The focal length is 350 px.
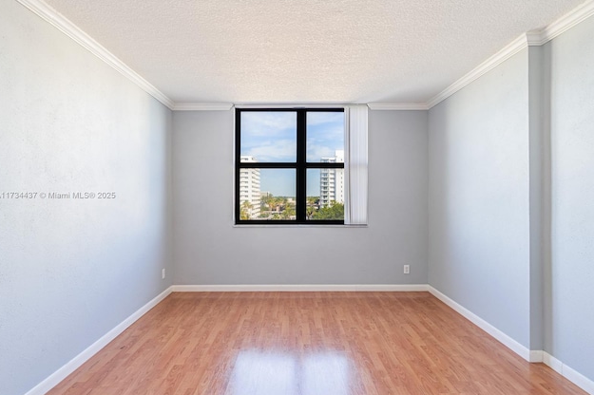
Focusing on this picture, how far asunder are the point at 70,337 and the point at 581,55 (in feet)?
13.5

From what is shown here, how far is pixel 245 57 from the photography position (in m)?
3.14

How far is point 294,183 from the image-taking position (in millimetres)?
4956

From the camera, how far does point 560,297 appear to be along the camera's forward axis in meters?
2.57

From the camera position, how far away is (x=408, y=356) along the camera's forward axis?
2.83 metres

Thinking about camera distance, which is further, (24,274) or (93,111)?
(93,111)

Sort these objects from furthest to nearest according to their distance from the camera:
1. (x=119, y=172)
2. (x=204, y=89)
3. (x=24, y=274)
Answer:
(x=204, y=89)
(x=119, y=172)
(x=24, y=274)

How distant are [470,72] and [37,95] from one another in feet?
12.2

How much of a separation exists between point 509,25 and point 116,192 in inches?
140

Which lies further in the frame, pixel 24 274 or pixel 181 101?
pixel 181 101

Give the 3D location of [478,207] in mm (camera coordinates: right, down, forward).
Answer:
(1830, 100, 3545)

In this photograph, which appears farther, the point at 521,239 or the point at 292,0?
the point at 521,239

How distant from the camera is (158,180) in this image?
14.2 ft

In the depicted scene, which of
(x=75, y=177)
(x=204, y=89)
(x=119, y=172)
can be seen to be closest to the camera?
(x=75, y=177)

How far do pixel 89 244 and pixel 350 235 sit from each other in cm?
313

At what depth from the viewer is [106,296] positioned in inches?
122

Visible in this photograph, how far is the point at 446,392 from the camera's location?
2.31 m

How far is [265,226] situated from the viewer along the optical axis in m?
4.83

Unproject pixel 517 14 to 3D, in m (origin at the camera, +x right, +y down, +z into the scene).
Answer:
(1.54, -1.28, 2.45)

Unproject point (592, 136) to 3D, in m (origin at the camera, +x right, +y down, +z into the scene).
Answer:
(1.93, -0.40, 2.30)

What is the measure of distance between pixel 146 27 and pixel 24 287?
195 cm

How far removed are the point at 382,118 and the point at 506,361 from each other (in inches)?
126

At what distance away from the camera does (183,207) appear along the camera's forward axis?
480 cm
